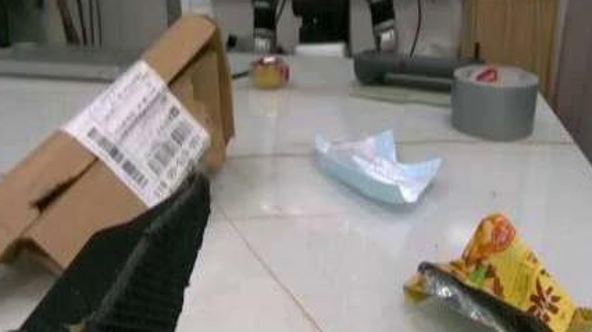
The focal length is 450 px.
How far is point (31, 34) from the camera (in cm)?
285.2
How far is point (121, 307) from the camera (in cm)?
7.7
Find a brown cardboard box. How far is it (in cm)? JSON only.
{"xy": [61, 196], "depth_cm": 29.5}
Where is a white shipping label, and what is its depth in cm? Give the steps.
Pixel: (135, 127)
Edge pixels: (110, 167), (177, 100)
Apparent size = √((177 − 110)² + (167 − 100)²) = 95 px
Physical size ≈ 7.0 cm
Distance from the camera = focal length × physical size / apparent size = 450 × 7.0 / 95 = 33.2 cm
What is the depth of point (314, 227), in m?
0.363
